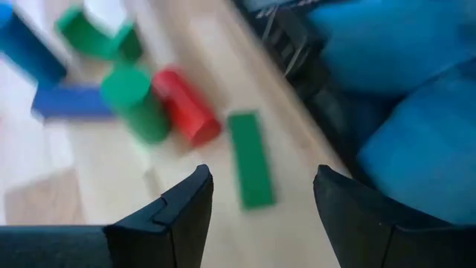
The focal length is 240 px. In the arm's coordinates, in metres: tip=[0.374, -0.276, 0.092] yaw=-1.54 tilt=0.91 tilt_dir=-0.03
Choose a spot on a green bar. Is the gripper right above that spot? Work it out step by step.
Green bar: pixel (256, 192)
Where the gripper would land: (247, 217)
Error right in the picture ≈ 0.005 m
Error up in the picture ≈ 0.014 m
Picture right, in the arm's axes = (cos(yaw), sin(yaw)) = (cos(-1.54), sin(-1.54)) = (0.031, -1.000)
Picture up, in the arm's axes = (-sin(yaw), cos(yaw)) = (1.000, 0.031)
Move = error right × picture right + error up × picture up = 0.005 × (0.031, -1.000) + 0.014 × (1.000, 0.031) = (0.014, -0.005) m
New position = tip + move = (0.374, -0.276) + (0.014, -0.005) = (0.388, -0.281) m
Length of the move = √(0.014² + (-0.005)²) = 0.015 m
Lined up (within 0.02 m)? 0.015 < 0.02, so yes
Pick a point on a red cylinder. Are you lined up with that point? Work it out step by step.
Red cylinder: pixel (190, 114)
Where the gripper would land: (247, 217)
Error right in the picture ≈ -0.043 m
Error up in the picture ≈ 0.064 m
Picture right, in the arm's axes = (cos(yaw), sin(yaw)) = (cos(-1.54), sin(-1.54)) = (0.031, -1.000)
Picture up, in the arm's axes = (-sin(yaw), cos(yaw)) = (1.000, 0.031)
Move = error right × picture right + error up × picture up = -0.043 × (0.031, -1.000) + 0.064 × (1.000, 0.031) = (0.063, 0.045) m
New position = tip + move = (0.374, -0.276) + (0.063, 0.045) = (0.437, -0.231) m
Length of the move = √(0.063² + 0.045²) = 0.077 m
Lined up (within 0.02 m)? 0.077 ≥ 0.02, so no
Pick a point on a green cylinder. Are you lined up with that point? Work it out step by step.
Green cylinder: pixel (126, 88)
Where the gripper would land: (247, 217)
Error right in the picture ≈ -0.076 m
Error up in the picture ≈ 0.056 m
Picture right, in the arm's axes = (cos(yaw), sin(yaw)) = (cos(-1.54), sin(-1.54)) = (0.031, -1.000)
Picture up, in the arm's axes = (-sin(yaw), cos(yaw)) = (1.000, 0.031)
Move = error right × picture right + error up × picture up = -0.076 × (0.031, -1.000) + 0.056 × (1.000, 0.031) = (0.054, 0.078) m
New position = tip + move = (0.374, -0.276) + (0.054, 0.078) = (0.428, -0.198) m
Length of the move = √(0.054² + 0.078²) = 0.095 m
Lined up (within 0.02 m)? 0.095 ≥ 0.02, so no
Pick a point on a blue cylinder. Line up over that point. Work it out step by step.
Blue cylinder: pixel (22, 45)
Where the gripper would land: (247, 217)
Error right in the picture ≈ -0.163 m
Error up in the picture ≈ 0.102 m
Picture right, in the arm's axes = (cos(yaw), sin(yaw)) = (cos(-1.54), sin(-1.54)) = (0.031, -1.000)
Picture up, in the arm's axes = (-sin(yaw), cos(yaw)) = (1.000, 0.031)
Move = error right × picture right + error up × picture up = -0.163 × (0.031, -1.000) + 0.102 × (1.000, 0.031) = (0.097, 0.166) m
New position = tip + move = (0.374, -0.276) + (0.097, 0.166) = (0.471, -0.110) m
Length of the move = √(0.097² + 0.166²) = 0.192 m
Lined up already (within 0.02 m)? 0.192 ≥ 0.02, so no
